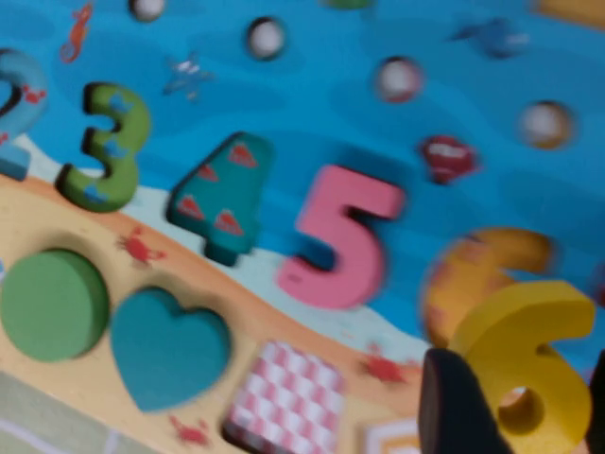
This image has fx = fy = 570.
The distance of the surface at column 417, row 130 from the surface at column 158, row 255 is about 0.082 m.
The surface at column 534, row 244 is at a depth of 0.146 m.
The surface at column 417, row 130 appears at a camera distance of 0.150 m.
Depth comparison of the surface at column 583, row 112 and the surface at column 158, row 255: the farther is the surface at column 158, row 255.
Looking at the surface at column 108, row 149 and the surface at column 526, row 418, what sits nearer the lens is the surface at column 526, row 418.
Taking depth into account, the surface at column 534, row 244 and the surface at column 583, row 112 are 0.034 m apart.
